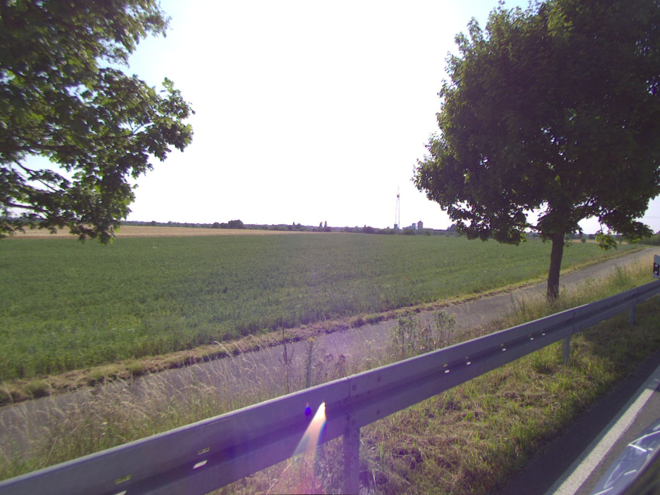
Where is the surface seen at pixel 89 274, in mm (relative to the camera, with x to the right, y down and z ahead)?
(-13562, 1466, 22593)

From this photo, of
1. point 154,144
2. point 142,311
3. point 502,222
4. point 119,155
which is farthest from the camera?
point 142,311

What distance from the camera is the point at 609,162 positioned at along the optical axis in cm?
1056

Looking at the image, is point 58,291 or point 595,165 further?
point 58,291

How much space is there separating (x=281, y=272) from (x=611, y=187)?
60.3ft

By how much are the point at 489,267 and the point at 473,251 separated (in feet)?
64.8

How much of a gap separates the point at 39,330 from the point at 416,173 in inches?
519

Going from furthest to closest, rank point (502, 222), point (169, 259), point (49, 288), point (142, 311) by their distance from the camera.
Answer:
point (169, 259), point (49, 288), point (142, 311), point (502, 222)

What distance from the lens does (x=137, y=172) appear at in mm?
4047

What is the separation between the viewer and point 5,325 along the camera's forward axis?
11478mm

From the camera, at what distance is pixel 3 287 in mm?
16639

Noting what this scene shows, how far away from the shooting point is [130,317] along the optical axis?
12999 millimetres

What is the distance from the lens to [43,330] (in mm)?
11186

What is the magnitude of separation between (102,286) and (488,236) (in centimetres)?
1670

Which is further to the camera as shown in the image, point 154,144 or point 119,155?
point 154,144

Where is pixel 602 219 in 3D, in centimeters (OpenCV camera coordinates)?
(962, -97, 1486)

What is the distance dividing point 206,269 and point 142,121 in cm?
2496

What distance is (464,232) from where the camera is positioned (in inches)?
560

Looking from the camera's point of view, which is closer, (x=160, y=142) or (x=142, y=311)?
(x=160, y=142)

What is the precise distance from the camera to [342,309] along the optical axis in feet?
51.7

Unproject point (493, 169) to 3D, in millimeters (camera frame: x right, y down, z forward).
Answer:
(4532, -2067, 11514)

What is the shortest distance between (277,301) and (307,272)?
9939 millimetres

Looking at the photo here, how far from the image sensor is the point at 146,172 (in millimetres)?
4144
